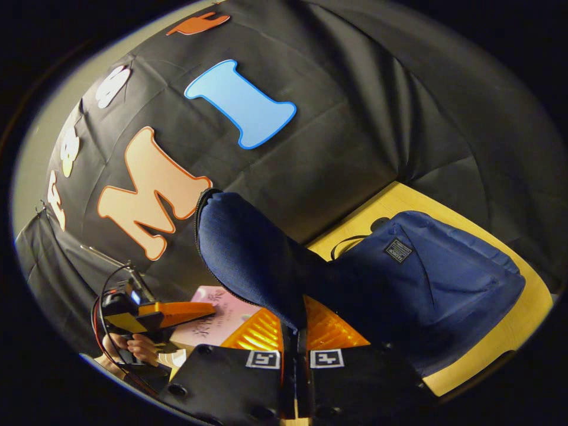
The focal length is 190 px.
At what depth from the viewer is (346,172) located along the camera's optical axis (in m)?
0.462

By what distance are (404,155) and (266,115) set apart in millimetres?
401

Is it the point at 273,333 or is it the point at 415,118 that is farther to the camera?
the point at 415,118

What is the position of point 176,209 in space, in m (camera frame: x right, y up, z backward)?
(-0.293, 0.012, -0.455)

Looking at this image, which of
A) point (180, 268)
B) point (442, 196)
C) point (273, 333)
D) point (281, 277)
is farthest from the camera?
point (180, 268)

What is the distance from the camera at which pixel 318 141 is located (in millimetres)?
420

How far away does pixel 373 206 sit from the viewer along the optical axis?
48.2cm

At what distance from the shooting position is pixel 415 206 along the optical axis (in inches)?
14.28

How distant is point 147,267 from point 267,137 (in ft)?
2.081

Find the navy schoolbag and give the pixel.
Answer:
(438, 278)

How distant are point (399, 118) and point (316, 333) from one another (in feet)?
1.845

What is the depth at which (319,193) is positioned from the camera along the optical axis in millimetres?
480

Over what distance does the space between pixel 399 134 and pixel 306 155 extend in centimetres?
28.1

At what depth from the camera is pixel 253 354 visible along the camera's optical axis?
60 mm

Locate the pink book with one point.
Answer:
(219, 313)

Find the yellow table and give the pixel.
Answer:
(533, 307)

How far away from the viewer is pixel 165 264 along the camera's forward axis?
1.752ft

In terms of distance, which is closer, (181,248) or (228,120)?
(228,120)

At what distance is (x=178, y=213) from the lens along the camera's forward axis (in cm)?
46.1

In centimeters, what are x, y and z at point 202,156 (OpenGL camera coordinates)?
(-20.1, 15.6, -41.4)
